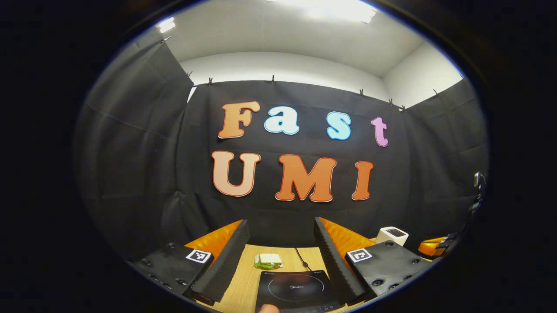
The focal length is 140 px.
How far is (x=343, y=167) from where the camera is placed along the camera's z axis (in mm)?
785

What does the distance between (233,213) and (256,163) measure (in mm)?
377

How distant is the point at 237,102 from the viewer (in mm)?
941

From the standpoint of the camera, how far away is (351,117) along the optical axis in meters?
0.87

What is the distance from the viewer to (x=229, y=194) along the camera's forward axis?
0.76 metres

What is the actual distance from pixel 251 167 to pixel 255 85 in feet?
2.56

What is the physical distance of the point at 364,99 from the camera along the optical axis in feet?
3.09

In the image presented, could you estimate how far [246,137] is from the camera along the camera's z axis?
0.84 m

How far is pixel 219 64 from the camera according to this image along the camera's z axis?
5.303 feet

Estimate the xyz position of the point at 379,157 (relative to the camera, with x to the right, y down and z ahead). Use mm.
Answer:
(713, -5, 789)

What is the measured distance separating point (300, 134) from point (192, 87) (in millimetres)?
1080

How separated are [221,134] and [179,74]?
746 millimetres

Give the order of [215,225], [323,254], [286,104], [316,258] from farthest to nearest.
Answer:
[286,104], [215,225], [316,258], [323,254]

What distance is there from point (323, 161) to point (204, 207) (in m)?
0.81

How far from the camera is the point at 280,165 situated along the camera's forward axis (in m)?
0.79

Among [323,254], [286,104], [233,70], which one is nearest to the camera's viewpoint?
[323,254]

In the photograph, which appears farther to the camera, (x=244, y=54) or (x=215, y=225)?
(x=244, y=54)

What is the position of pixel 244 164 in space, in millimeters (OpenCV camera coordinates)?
(-194, 45, 789)

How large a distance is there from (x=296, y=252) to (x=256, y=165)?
2.099 ft

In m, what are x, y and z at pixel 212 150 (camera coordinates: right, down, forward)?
(-0.420, -0.052, 0.821)

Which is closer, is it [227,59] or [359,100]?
[359,100]

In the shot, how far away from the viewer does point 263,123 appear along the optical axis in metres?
0.87
